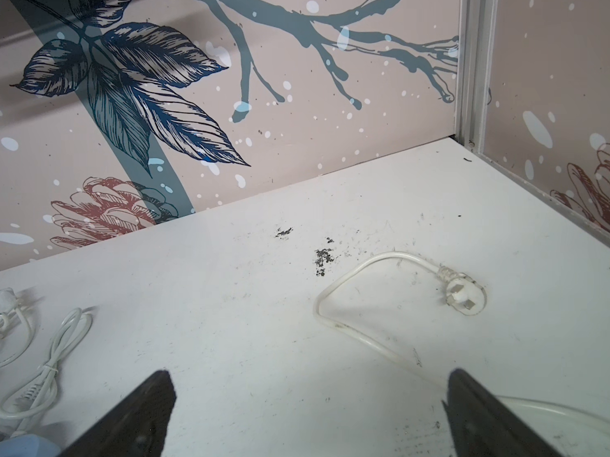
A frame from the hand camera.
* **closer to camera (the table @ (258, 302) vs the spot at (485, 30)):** the table @ (258, 302)
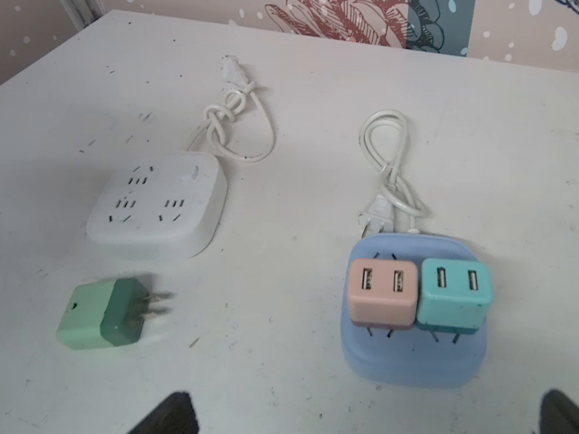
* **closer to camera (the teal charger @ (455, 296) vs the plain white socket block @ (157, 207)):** the teal charger
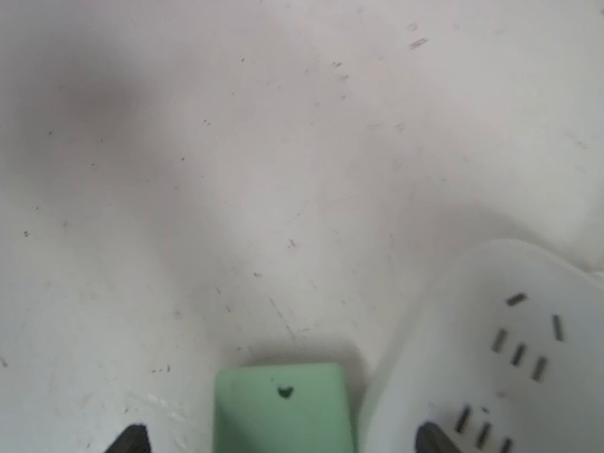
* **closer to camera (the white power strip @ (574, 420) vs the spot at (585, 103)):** the white power strip @ (574, 420)
